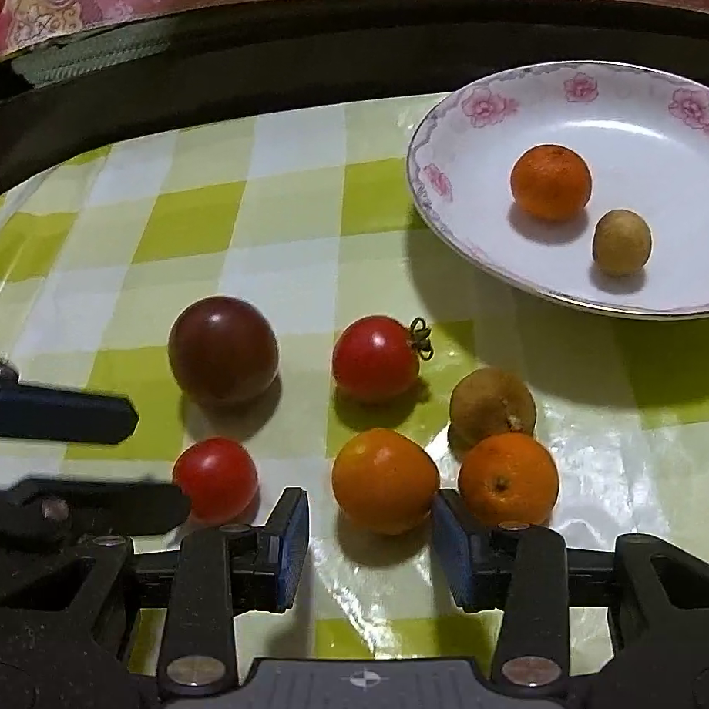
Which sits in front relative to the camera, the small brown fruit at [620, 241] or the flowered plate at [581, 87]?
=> The small brown fruit is closest.
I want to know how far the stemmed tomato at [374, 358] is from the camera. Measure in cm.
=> Maybe 19.4cm.
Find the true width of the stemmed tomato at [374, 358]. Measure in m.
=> About 0.033m across.
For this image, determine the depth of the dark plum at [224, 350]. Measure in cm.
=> It's about 19.5cm away.
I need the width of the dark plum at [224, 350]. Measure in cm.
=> Approximately 4.1cm.
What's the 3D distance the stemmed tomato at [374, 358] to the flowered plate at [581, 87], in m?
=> They're about 0.206m apart.
